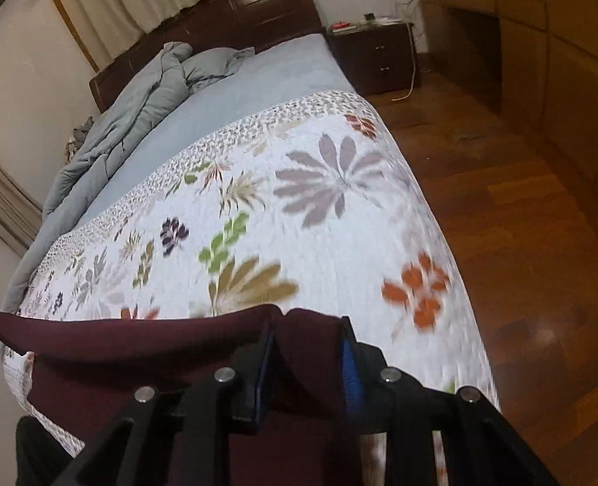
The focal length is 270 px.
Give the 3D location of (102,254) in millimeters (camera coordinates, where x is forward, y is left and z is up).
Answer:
(569, 525, -21)

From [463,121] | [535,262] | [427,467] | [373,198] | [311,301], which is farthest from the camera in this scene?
[463,121]

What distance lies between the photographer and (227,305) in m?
0.288

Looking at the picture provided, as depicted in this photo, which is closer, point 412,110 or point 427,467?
point 427,467

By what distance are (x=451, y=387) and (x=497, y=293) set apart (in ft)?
1.997

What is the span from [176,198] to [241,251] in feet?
0.899

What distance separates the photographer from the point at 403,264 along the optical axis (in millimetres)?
245

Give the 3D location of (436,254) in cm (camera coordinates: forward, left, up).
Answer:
(25.2, -14.4, -1.1)

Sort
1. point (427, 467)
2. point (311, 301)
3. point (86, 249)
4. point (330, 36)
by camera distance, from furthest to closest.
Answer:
1. point (330, 36)
2. point (86, 249)
3. point (311, 301)
4. point (427, 467)

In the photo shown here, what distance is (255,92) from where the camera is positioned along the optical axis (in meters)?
0.803

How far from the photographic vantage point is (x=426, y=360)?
18.6 cm

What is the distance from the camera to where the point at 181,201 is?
48.7cm

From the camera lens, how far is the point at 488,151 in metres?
0.904

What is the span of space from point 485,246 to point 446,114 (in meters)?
0.857

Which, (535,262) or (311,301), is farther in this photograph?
(535,262)

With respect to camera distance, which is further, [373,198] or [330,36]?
[330,36]

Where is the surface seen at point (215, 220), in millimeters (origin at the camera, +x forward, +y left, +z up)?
(397, 129, 36)

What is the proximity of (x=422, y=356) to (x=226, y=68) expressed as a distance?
1.589 meters

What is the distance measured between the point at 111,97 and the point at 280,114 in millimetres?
2022

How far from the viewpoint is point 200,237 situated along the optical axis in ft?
1.276

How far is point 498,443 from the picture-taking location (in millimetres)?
38

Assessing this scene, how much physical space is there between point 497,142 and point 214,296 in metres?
1.306

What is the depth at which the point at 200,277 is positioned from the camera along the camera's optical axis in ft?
1.105
